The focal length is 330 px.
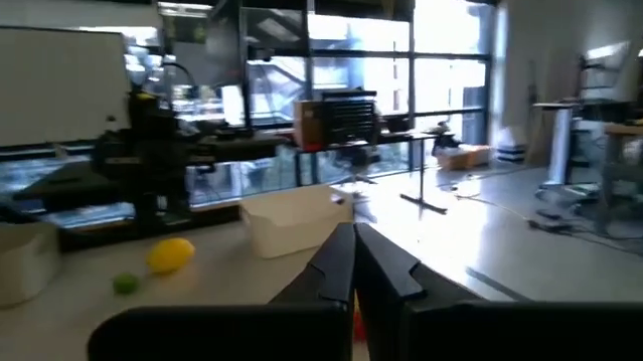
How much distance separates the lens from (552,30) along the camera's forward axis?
4.879 m

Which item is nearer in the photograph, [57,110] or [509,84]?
[57,110]

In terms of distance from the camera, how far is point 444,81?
4.858m

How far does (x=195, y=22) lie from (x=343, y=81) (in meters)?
1.922

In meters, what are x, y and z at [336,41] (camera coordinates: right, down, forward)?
(0.189, -1.715, 4.025)

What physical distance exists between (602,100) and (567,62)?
107.14 inches

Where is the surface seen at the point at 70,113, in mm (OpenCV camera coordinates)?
(-2032, -547, 2662)

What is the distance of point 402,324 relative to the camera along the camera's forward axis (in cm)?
6.1

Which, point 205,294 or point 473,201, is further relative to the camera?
point 473,201

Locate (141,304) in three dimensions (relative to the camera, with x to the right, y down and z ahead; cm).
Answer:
(-24.9, 17.1, 45.4)

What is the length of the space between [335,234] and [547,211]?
3642mm

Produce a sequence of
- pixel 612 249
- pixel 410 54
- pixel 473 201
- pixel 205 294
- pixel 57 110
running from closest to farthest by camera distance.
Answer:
pixel 205 294 → pixel 612 249 → pixel 57 110 → pixel 473 201 → pixel 410 54

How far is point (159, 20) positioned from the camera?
9.310ft

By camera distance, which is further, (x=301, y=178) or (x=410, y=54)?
(x=410, y=54)

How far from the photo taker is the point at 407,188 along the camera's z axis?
392.2 cm

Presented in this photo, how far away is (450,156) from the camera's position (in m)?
4.804

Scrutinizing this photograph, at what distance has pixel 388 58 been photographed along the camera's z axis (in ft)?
14.386

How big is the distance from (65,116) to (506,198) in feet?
13.891

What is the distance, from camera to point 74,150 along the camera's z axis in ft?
8.982

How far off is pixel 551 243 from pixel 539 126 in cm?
360.4

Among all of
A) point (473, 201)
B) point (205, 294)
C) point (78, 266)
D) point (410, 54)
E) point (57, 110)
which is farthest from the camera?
point (410, 54)

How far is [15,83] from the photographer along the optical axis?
2488 mm

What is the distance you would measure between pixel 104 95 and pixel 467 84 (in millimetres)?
4739
